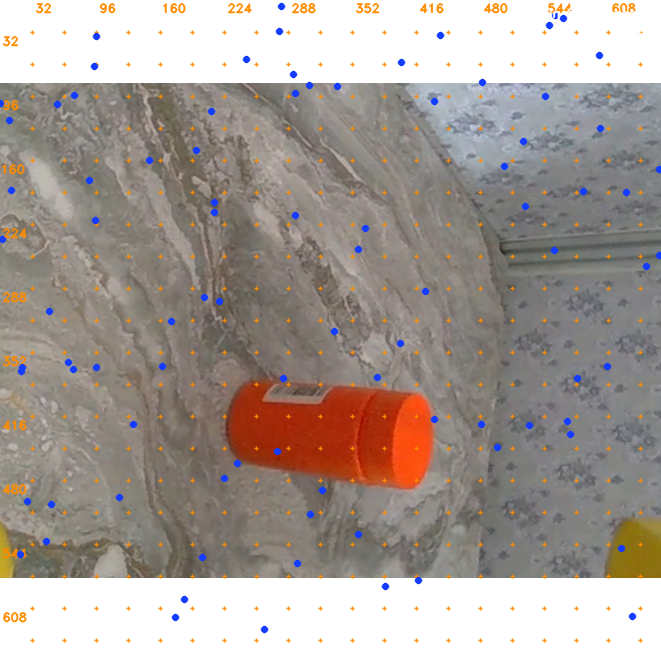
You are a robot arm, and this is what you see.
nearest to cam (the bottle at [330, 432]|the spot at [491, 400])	the bottle at [330, 432]
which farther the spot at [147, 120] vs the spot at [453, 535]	the spot at [453, 535]
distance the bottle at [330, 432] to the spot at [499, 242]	25in
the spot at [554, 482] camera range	31in
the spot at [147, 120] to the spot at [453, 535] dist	22in
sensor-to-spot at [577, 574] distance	30in
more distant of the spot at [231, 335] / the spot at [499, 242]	the spot at [499, 242]
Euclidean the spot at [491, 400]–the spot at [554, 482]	5in
